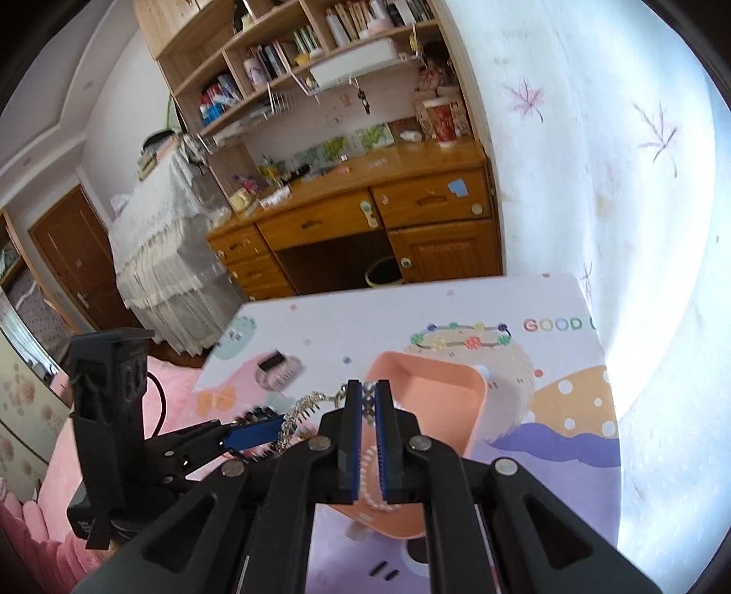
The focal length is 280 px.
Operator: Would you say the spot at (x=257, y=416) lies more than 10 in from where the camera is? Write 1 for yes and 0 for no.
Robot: 1
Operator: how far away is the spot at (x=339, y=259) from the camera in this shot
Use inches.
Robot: 53.8 in
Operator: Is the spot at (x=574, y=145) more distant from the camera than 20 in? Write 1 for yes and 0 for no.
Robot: 0
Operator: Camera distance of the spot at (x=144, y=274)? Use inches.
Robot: 52.9 in
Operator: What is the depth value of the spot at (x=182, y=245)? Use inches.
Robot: 43.7 in
